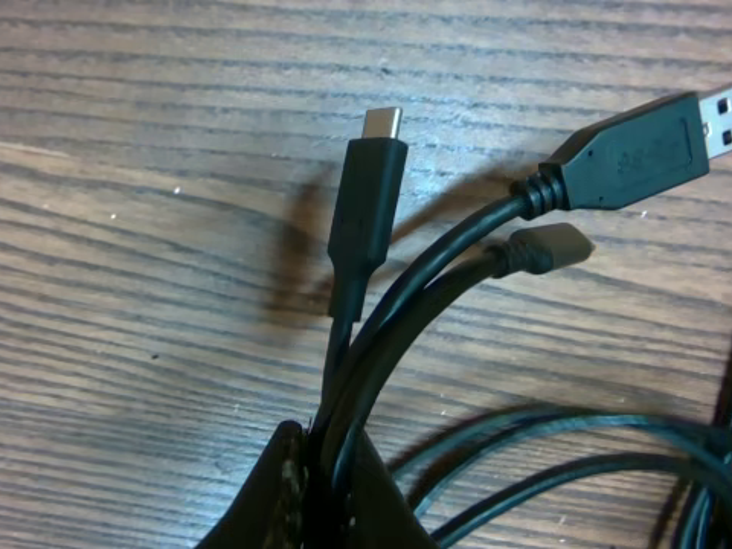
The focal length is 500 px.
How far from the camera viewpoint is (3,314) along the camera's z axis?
13.4 centimetres

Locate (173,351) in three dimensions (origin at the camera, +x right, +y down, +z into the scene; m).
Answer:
(-0.056, 0.022, 0.139)

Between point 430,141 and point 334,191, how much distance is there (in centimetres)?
3.1

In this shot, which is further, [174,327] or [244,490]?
[174,327]

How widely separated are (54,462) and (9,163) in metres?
0.087

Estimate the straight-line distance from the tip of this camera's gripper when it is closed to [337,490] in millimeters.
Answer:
14

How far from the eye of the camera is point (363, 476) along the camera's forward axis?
0.231ft

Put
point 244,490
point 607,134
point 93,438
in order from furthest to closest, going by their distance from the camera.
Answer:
point 93,438 → point 607,134 → point 244,490

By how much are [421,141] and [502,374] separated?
0.238 feet

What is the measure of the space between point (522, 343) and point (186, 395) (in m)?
0.100

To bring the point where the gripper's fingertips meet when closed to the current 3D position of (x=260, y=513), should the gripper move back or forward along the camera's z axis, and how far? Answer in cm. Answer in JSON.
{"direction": "back", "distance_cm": 3.5}

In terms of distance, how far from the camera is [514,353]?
0.150 meters

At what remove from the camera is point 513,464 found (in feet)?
0.500

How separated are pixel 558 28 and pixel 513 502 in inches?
5.49

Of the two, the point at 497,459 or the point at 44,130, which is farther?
the point at 497,459

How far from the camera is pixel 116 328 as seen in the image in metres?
0.137

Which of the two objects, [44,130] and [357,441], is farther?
[44,130]

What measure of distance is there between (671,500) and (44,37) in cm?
22.9

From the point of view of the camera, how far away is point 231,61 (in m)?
0.135

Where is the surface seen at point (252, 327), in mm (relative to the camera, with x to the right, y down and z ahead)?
(-33, 15, 141)

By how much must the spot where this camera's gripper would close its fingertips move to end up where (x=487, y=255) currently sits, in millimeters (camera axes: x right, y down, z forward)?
(35, -38, 20)

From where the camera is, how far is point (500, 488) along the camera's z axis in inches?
6.01

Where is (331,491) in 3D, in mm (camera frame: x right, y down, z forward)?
(-6, 36, 82)

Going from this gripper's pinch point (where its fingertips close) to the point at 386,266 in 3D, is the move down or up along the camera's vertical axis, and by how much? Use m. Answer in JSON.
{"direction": "up", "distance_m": 0.036}

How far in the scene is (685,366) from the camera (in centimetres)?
15.6

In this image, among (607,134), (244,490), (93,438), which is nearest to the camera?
(244,490)

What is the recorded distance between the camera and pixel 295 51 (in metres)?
0.137
